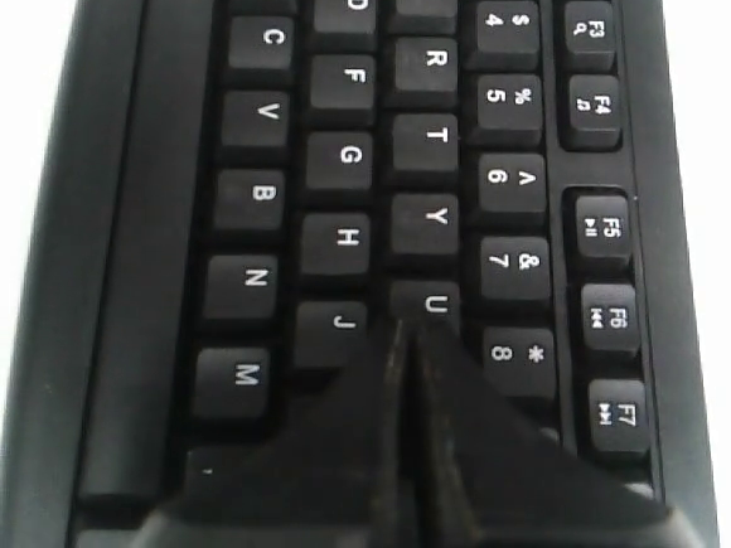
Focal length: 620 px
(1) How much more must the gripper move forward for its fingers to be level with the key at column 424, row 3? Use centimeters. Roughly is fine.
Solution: ~5 cm
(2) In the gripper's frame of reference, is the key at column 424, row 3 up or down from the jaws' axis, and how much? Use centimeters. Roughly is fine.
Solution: 7 cm up
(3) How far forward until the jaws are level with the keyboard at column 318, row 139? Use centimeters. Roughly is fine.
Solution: ~3 cm
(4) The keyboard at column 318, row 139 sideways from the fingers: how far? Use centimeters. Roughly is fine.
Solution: 2 cm left
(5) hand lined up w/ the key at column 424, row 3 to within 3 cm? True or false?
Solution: false
